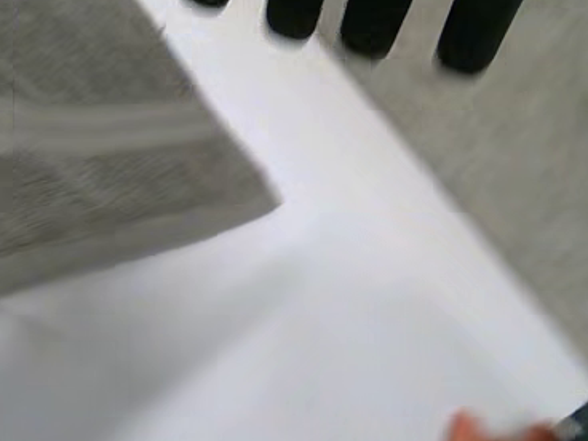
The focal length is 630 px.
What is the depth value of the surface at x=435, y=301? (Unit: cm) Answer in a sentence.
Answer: Seen from the camera, the surface at x=435, y=301 lies at a depth of 52.9 cm.
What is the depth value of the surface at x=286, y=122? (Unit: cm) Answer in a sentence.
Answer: Seen from the camera, the surface at x=286, y=122 lies at a depth of 53.2 cm.
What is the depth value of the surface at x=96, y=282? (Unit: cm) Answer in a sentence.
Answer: Seen from the camera, the surface at x=96, y=282 lies at a depth of 30.1 cm.
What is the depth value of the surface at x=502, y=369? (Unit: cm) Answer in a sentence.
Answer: Seen from the camera, the surface at x=502, y=369 lies at a depth of 54.1 cm.
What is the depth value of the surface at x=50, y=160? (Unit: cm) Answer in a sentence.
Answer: Seen from the camera, the surface at x=50, y=160 lies at a depth of 32.2 cm.
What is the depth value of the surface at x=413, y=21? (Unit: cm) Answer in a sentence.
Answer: Seen from the camera, the surface at x=413, y=21 lies at a depth of 65.4 cm.
